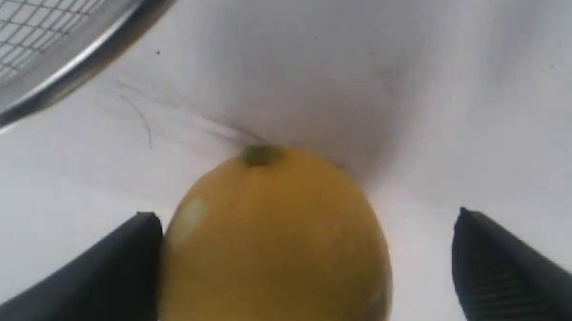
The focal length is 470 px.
the lemon at (277, 266) depth value	9 centimetres
